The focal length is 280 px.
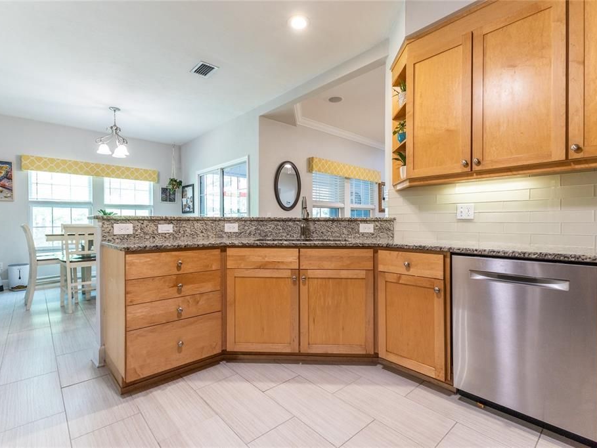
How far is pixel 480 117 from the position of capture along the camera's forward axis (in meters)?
1.66

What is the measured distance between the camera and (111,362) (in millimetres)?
1956

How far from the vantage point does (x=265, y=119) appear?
4.08 metres

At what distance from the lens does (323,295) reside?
203cm

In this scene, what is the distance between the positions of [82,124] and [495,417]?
641 cm

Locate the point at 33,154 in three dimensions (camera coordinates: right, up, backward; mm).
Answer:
(-4265, 1129, -4695)

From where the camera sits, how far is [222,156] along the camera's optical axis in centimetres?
484

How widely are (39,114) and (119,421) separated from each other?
197 inches

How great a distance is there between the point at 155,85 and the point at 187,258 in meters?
2.59

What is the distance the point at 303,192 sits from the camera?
453 cm

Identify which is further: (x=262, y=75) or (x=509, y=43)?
(x=262, y=75)

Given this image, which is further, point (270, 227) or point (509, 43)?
point (270, 227)

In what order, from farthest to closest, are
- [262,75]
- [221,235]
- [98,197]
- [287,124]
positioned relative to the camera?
[98,197]
[287,124]
[262,75]
[221,235]

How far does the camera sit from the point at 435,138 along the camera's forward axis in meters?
1.84

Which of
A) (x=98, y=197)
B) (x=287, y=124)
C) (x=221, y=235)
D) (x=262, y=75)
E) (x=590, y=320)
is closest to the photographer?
(x=590, y=320)

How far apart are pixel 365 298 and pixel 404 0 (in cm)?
218

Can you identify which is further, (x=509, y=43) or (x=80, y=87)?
(x=80, y=87)

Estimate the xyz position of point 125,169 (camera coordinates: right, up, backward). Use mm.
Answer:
(-3270, 1044, -5478)

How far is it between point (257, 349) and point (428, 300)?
1240mm

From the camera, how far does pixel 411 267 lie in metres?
1.77

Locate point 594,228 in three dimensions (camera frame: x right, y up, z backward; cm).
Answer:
(160, -3, -147)

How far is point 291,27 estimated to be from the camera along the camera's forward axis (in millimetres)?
2392

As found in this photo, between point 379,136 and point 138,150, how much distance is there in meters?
4.82
